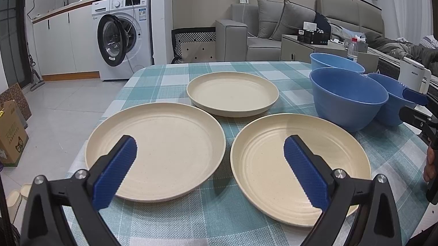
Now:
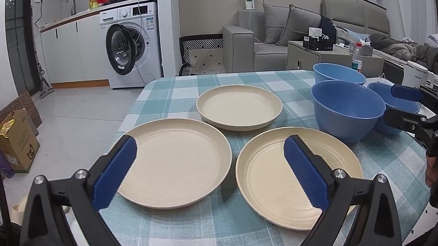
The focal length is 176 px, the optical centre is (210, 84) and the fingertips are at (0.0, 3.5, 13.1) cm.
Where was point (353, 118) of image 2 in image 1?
[356, 102]
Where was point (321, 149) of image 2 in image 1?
[323, 138]
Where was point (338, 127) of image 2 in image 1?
[339, 114]
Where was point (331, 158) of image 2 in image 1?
[334, 148]
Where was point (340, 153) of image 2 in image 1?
[343, 143]
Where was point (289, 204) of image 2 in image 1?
[291, 198]
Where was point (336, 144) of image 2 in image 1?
[339, 132]
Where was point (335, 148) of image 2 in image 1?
[338, 137]
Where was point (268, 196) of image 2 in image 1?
[267, 188]
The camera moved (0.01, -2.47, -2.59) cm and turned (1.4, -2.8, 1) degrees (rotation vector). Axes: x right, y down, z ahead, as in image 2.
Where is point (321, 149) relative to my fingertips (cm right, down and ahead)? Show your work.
Same point in image 1: (323, 138)
Lens distortion: too large to triangulate
Estimated depth ≈ 24.7 cm
Right of the camera ≈ 19.4 cm
Down from the camera ≈ 11.2 cm
From the fingertips = (right, down, depth) - fingertips = (19.4, 11.2, 24.7) - (0.0, 3.5, 13.1) = (19.4, 7.7, 11.6) cm
Between the fingers? no
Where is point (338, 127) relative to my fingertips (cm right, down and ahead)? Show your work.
Same point in image 1: (339, 114)
Lens distortion: large, but it has little effect on this depth
Corrected for the turn = (339, 114) rotated by (-1.4, 2.8, -1) degrees = (354, 117)
Parallax in x = 354 - 338 = 16 px
Pixels from centre = 354 - 210 = 144 px
Depth = (focal length * move right - pixels from centre * move ahead) / parallax = (176 * 0.01 - 144 * (-2.59)) / 16 = (1.76 - (-372.96)) / 16 = 374.72 / 16 = 23.4 cm
Right of the camera ≈ 21.6 cm
Down from the camera ≈ 7.3 cm
From the fingertips = (right, down, depth) - fingertips = (21.6, 7.3, 23.4) - (0.0, 3.5, 13.1) = (21.6, 3.8, 10.3) cm
Between the fingers? no
